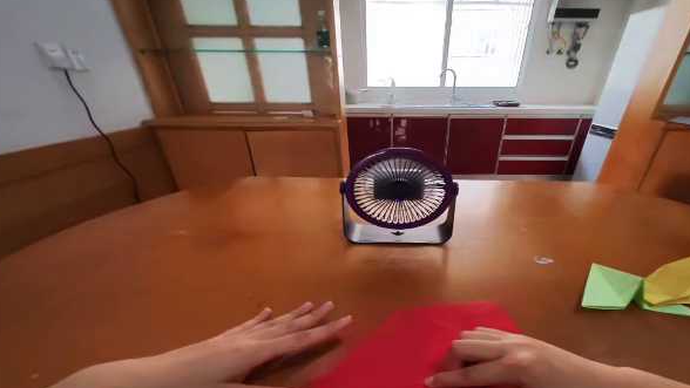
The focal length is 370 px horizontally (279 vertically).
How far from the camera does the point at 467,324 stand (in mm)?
327

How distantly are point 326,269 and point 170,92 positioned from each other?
1.874 m

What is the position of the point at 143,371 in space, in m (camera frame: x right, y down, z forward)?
(-0.130, 0.154, 0.236)

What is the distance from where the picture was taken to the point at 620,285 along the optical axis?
372mm

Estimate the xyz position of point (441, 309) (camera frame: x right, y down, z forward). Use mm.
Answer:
(99, 158, 356)

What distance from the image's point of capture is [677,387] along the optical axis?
198 mm

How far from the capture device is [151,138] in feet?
6.058

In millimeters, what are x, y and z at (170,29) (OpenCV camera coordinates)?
(-744, -932, 1979)

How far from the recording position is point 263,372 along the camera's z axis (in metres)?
0.296

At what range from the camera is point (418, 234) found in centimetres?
55.8

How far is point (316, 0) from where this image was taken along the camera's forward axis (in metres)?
1.803

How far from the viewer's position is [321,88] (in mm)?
1927

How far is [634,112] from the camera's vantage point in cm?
185.2

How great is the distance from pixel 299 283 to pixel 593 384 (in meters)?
0.330
